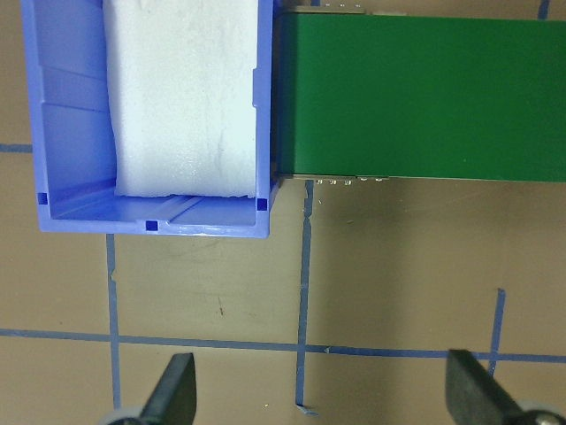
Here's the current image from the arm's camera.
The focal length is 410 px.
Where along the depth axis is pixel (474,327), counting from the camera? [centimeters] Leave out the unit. 50.8
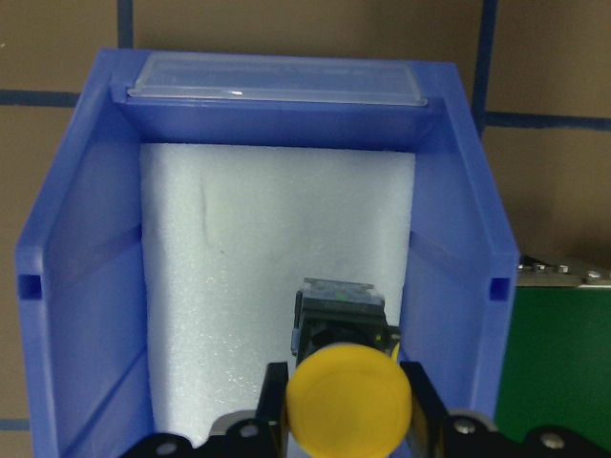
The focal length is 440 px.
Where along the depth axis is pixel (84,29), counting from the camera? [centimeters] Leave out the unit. 28.3
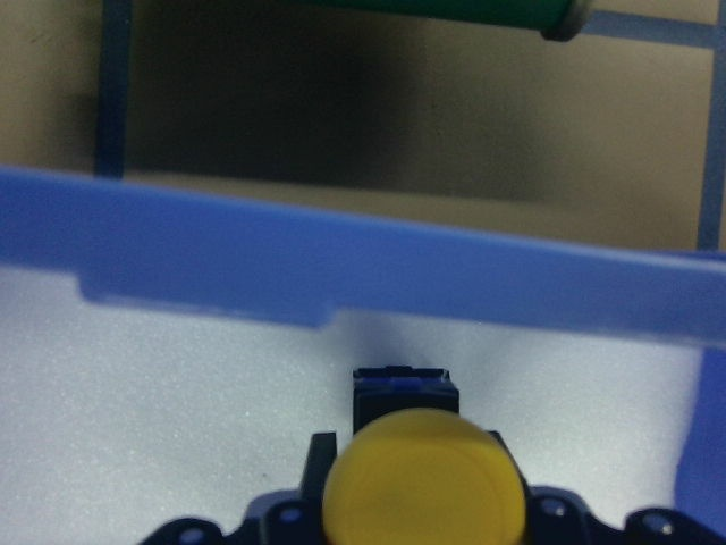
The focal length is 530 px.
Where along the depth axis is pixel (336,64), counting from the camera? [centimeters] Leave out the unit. 19.8
